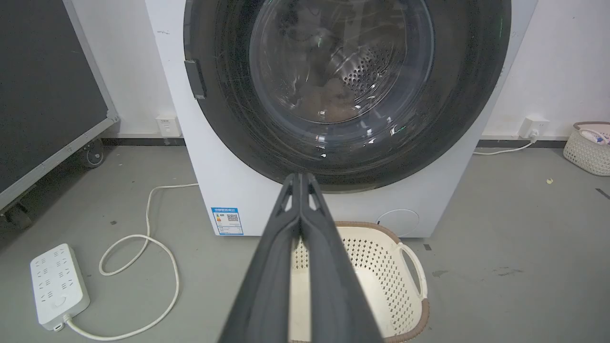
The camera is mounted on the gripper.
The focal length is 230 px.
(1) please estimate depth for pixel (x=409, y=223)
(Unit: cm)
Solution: 61.6 centimeters
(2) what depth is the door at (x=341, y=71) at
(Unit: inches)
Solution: 17.5 inches
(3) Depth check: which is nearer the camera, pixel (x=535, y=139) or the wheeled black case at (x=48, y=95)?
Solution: the wheeled black case at (x=48, y=95)
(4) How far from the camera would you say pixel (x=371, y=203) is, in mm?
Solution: 575 millimeters
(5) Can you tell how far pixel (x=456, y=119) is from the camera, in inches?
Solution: 15.4 inches
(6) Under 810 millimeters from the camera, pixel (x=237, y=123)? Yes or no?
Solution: yes
